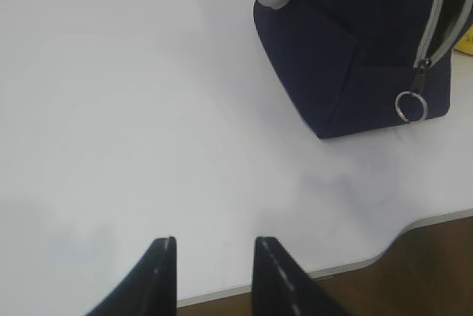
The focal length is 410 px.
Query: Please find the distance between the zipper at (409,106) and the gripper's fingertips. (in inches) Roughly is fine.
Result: 13 inches.
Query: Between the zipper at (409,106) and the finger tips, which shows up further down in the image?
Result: The finger tips.
